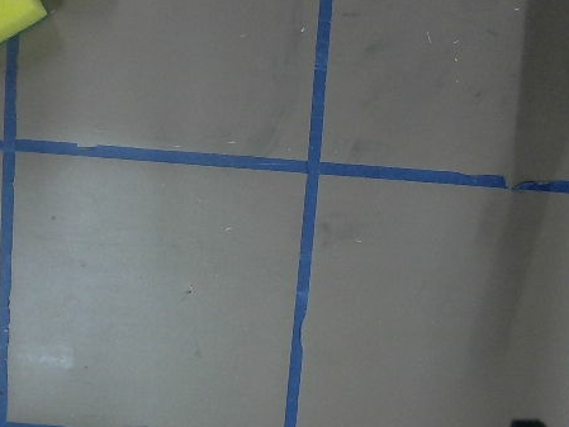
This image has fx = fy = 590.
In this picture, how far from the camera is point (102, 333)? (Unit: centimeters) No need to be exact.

49 cm

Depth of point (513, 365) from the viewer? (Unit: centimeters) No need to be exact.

48 cm

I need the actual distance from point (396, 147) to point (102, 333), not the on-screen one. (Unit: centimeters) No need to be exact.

28 cm

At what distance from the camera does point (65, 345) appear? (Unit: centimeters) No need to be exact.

49 cm

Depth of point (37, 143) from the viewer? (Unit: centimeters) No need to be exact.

47 cm

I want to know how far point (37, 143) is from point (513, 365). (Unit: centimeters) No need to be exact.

43 cm

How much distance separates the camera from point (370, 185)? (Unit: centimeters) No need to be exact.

47 cm

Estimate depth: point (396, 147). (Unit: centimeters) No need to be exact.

47 cm

